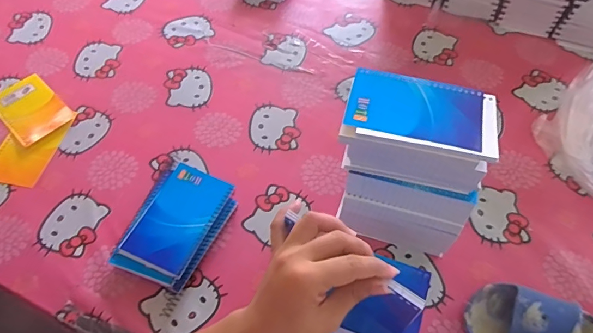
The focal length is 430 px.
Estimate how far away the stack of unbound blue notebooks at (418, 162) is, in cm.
47.9
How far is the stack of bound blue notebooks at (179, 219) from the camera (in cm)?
52.1
